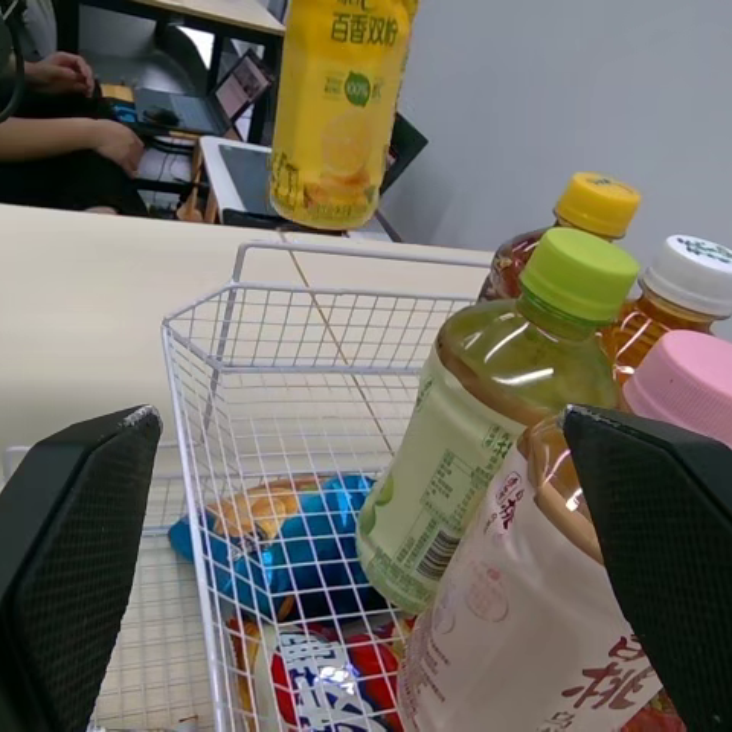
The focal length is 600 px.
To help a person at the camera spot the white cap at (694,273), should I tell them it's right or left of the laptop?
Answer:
right
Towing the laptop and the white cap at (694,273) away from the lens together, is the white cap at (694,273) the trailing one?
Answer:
yes
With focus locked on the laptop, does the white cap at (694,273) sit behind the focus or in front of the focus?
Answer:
in front of the focus
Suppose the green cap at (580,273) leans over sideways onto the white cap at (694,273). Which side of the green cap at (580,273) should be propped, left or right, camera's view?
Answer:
right
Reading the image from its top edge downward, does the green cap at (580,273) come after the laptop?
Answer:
yes
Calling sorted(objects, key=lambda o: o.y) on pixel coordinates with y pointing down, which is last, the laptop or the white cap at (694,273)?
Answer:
the white cap
